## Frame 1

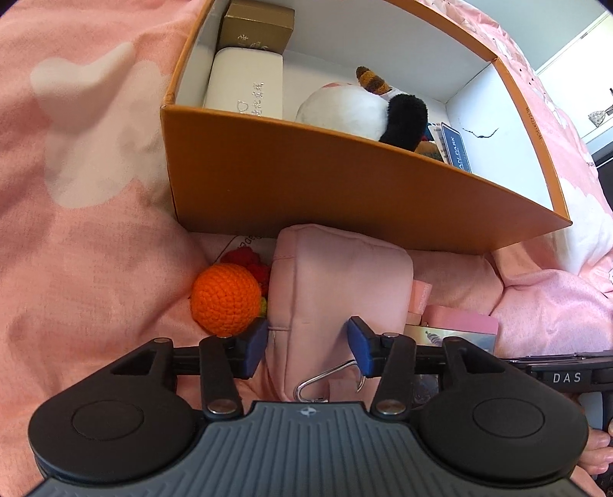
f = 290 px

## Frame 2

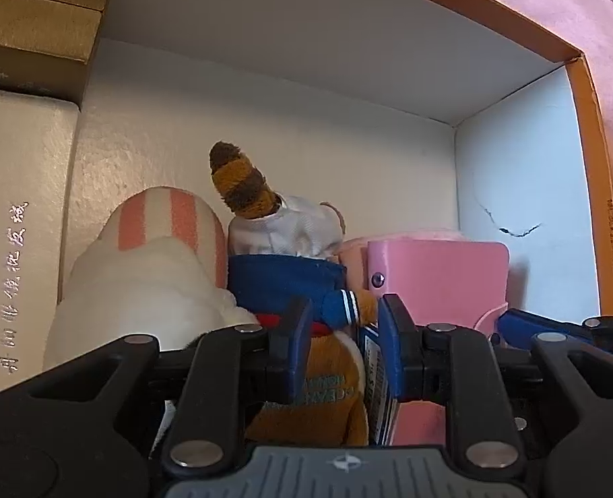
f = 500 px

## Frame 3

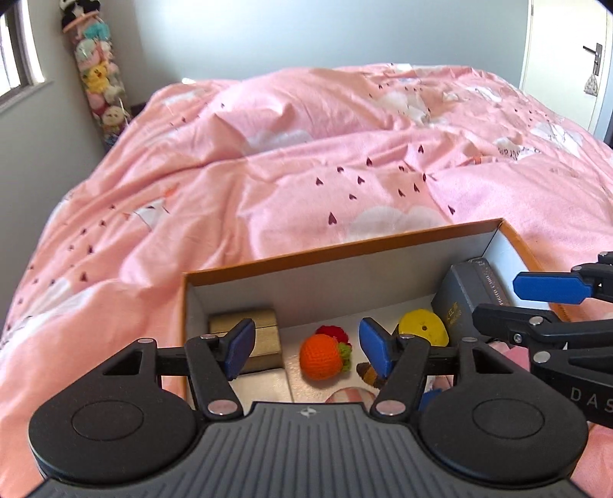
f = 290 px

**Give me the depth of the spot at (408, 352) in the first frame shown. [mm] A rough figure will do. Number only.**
89

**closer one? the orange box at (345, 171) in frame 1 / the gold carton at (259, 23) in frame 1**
orange box

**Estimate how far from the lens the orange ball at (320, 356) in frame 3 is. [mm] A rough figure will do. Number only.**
237

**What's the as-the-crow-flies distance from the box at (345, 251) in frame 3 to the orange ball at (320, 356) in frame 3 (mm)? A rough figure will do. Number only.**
95

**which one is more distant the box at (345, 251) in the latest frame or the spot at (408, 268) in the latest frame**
spot at (408, 268) in the latest frame

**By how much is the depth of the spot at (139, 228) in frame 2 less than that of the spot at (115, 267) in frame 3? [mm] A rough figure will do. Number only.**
125

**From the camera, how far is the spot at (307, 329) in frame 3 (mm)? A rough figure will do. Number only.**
290

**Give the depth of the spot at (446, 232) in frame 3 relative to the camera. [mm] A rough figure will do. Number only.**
229

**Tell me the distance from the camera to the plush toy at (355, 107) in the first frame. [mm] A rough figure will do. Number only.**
147

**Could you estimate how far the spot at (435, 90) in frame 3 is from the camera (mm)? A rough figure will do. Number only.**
711

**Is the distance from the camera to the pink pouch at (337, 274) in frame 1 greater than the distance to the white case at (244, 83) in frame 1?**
no

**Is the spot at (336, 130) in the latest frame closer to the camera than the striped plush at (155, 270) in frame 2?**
no

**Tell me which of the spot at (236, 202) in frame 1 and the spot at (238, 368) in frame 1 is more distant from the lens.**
spot at (236, 202) in frame 1

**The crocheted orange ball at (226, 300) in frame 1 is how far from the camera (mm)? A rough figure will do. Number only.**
140

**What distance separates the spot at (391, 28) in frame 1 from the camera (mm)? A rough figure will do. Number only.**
215

